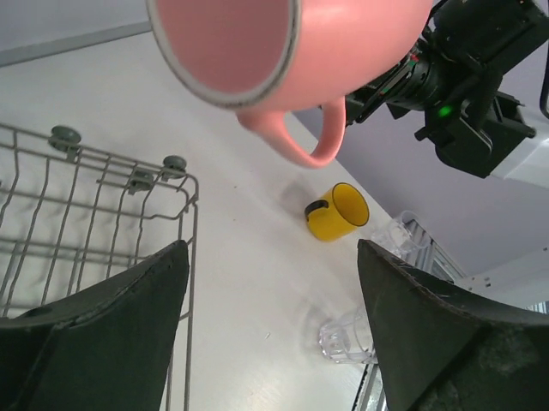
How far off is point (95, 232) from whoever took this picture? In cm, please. Roughly 41.3 cm.
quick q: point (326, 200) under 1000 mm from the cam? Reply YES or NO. YES
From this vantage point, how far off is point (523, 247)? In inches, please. It's roughly 30.0 in from the lens.
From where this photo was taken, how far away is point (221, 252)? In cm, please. The depth is 50.3 cm.
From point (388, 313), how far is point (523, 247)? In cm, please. Close to 84.7 cm.
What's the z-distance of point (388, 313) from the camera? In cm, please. Around 10.8 cm.
